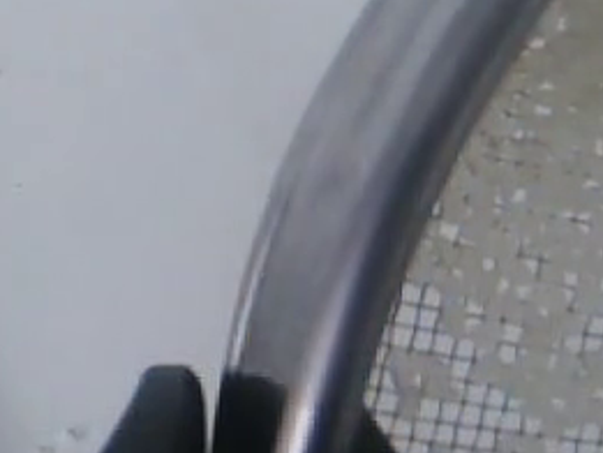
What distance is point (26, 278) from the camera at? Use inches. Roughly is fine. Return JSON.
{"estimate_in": 9}

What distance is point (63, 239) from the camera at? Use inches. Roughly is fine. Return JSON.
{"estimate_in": 9}

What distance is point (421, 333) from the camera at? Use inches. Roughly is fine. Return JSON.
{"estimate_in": 5}

